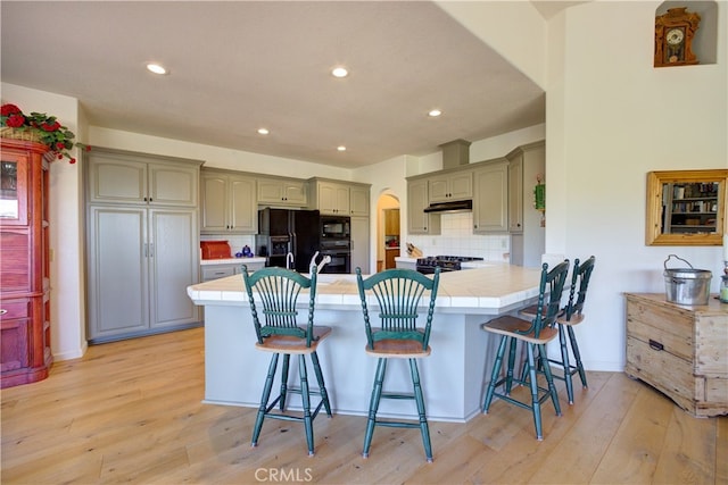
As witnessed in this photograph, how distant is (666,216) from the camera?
271 centimetres

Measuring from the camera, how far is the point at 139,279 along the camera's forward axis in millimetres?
3758

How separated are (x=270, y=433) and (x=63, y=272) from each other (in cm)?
267

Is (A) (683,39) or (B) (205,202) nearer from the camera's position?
(A) (683,39)

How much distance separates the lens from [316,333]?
1947 millimetres

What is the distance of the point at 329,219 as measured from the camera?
546cm

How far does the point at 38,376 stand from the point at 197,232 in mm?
1989

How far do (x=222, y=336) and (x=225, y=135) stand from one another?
2.96 meters

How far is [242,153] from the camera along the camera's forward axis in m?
5.07

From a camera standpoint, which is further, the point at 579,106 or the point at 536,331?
the point at 579,106

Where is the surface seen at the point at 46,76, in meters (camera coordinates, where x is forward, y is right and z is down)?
(2.68, -2.61, -1.36)

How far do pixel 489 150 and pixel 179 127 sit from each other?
13.1 ft

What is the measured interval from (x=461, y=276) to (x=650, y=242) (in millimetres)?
1646

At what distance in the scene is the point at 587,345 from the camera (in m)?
2.90

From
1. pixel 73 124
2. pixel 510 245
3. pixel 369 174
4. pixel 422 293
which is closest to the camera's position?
pixel 422 293

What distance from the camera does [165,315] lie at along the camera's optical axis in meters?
3.94

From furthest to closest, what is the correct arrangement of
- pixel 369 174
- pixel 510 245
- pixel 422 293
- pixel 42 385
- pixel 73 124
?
pixel 369 174
pixel 510 245
pixel 73 124
pixel 42 385
pixel 422 293

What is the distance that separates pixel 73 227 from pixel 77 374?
4.40 feet

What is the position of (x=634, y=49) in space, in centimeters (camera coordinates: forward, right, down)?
(274, 227, -162)

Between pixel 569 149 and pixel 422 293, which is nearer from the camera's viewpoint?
pixel 422 293

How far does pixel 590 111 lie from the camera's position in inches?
112

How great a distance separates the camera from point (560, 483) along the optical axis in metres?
1.56

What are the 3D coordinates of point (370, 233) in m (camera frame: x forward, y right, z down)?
(6.02, 0.12, -0.17)
